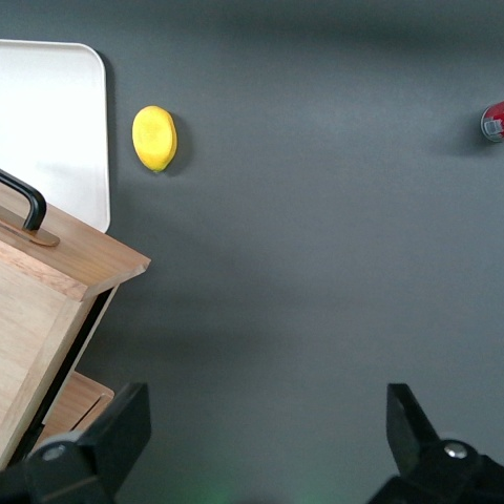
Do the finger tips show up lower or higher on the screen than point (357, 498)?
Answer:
The finger tips are higher in the 2D image.
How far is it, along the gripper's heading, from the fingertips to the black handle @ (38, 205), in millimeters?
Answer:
Around 167 millimeters to go.
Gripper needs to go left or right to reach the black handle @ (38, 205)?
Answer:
Left, as far as I can tell.
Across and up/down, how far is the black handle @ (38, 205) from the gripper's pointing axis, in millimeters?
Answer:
It's 187 millimeters to the left and 69 millimeters up.
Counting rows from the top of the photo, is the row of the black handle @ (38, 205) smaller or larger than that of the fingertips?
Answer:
The row number is smaller for the black handle @ (38, 205).
